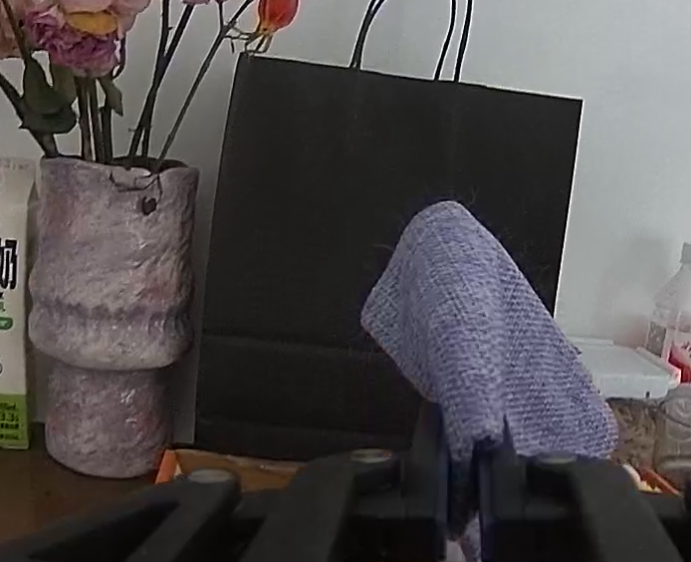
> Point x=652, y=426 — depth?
0.539 m
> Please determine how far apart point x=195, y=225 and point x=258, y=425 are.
0.167 m
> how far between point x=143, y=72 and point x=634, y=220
0.443 m
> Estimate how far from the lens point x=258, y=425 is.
0.545 m
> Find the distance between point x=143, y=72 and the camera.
0.560 m
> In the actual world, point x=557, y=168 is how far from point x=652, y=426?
0.218 m
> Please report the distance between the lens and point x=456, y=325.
0.144 m
